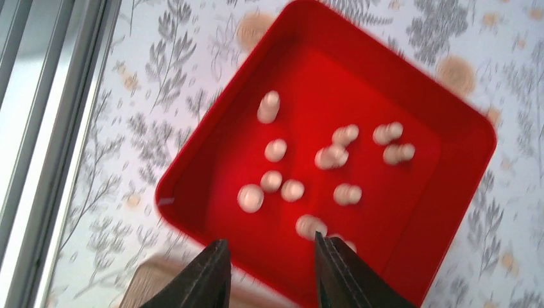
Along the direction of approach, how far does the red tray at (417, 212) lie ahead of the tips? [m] approx. 0.123m
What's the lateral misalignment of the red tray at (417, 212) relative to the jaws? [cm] right by 11.8cm
